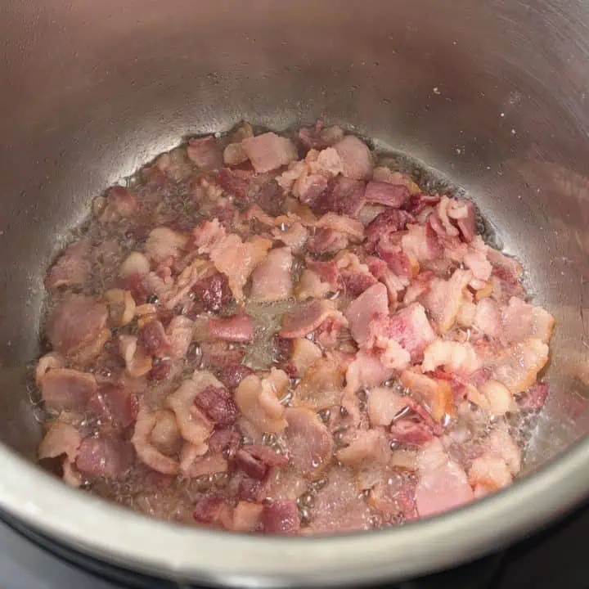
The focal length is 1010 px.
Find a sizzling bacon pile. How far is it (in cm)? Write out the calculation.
Location: (285, 340)
Opposite edges: (48, 328), (547, 357)
Span in the image = sqrt((547 - 48)^2 + (357 - 328)^2) = 500 px
True span: about 19.3 cm
Distance from the camera = focal length * true span / span in the image = 1010 * 19.3 / 500 = 39.0 cm
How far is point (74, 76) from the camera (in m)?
0.40
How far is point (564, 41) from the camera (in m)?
0.37
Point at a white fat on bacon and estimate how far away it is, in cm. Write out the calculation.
Location: (263, 401)
Opposite edges: (258, 376), (267, 431)
Span in the image = sqrt((267 - 258)^2 + (431 - 376)^2) = 56 px
True span: about 2.1 cm
Distance from the camera = focal length * true span / span in the image = 1010 * 2.1 / 56 = 37.9 cm
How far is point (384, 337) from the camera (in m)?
0.38
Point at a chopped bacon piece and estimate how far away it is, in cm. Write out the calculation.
Location: (231, 254)
Opposite edges: (198, 226), (251, 272)
Span in the image = sqrt((251 - 198)^2 + (272 - 226)^2) = 70 px
True span: about 2.8 cm
Distance from the camera = focal length * true span / span in the image = 1010 * 2.8 / 70 = 40.4 cm
